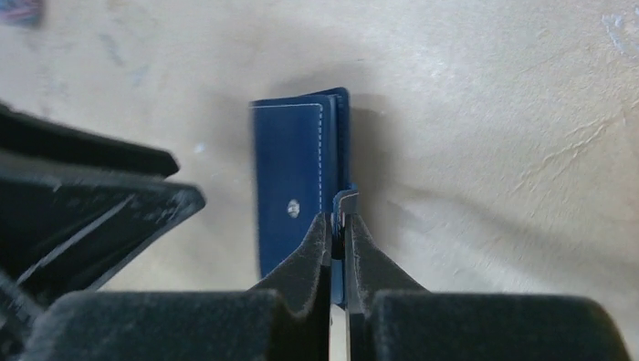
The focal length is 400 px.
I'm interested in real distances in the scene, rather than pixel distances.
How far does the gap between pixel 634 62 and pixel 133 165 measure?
0.24 m

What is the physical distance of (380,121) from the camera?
0.19m

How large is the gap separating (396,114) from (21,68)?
42.8cm

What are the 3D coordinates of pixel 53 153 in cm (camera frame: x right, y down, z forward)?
(-13.2, -1.3, 20.4)

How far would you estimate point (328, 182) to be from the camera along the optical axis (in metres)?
0.18

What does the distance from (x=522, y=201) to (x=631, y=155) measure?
0.04 metres

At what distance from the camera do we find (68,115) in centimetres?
37.6

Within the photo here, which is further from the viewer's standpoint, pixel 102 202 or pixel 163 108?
pixel 163 108

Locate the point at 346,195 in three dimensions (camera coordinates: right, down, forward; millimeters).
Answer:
(12, 6, 167)

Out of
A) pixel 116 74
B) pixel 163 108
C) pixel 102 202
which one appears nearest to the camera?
pixel 102 202

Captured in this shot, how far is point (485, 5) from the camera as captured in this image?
157mm

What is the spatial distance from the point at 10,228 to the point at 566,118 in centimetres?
21.4

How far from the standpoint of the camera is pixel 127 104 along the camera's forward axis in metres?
0.32

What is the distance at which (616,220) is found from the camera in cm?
13.9

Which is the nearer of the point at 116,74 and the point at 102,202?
the point at 102,202

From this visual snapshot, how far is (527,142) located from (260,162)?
0.12 m

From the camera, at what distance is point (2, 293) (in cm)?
14.8

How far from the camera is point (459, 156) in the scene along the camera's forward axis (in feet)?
0.56

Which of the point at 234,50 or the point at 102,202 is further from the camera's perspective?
the point at 234,50

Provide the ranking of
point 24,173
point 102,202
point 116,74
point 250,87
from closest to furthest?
point 24,173
point 102,202
point 250,87
point 116,74

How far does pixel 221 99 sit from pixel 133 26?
4.25 inches

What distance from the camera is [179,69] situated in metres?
0.28

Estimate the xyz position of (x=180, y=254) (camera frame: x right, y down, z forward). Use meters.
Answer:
(-0.104, 0.056, 0.303)
